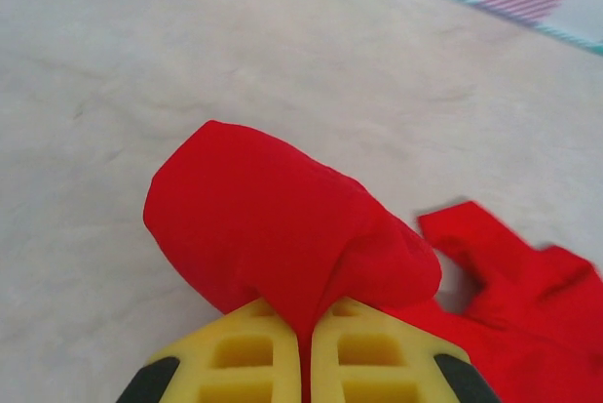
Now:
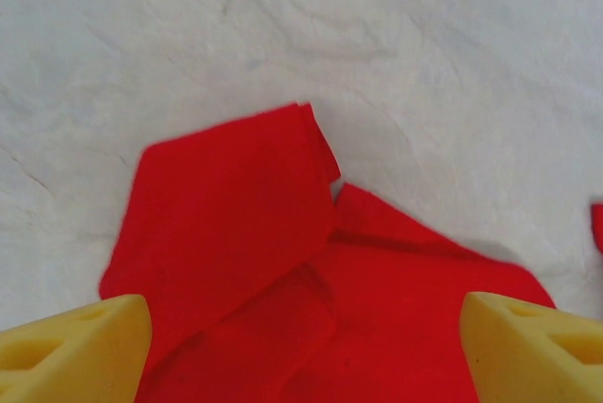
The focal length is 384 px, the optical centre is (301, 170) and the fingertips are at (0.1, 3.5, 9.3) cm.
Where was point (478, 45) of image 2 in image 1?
[296, 108]
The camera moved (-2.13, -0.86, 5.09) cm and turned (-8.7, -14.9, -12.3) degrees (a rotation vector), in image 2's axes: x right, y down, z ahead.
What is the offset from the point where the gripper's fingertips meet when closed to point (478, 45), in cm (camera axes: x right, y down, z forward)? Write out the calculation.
Match in image 1: (296, 108)
Lens distortion: small
Corrected for the turn = (296, 108) rotated by (8.7, 14.9, 12.3) degrees = (420, 54)
Parallax in x = 420 − 478 = -58 px
Pixels from centre = 420 − 301 = 119 px
Depth = (focal length × move right − pixels from centre × move ahead) ÷ parallax = (384 × (-2.13) − 119 × 5.09) ÷ (-58) = (-817.92 − 605.71) ÷ (-58) = -1423.63 ÷ (-58) = 24.5 cm
Right of the camera = (x − centre x) × depth ÷ focal length = (478 − 301) × 24.5 ÷ 384 = 11.3 cm
Down from the camera = (y − centre y) × depth ÷ focal length = (45 − 170) × 24.5 ÷ 384 = -8.0 cm
Offset = (right, down, depth) − fingertips = (11.3, -8.0, 24.5) − (0.1, 3.5, 9.3) = (11.2, -11.5, 15.2) cm
Between the fingers? no
